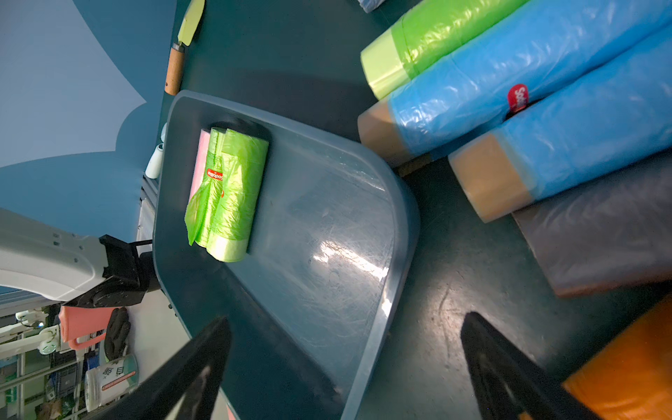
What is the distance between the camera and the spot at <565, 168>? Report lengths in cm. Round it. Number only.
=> 11
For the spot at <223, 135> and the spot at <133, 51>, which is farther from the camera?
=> spot at <133, 51>
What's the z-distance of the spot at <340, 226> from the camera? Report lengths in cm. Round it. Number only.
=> 23
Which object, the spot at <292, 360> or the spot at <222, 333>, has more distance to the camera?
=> spot at <292, 360>
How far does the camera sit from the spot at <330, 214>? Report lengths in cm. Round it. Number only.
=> 24
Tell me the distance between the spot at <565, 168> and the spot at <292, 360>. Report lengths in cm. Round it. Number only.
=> 28
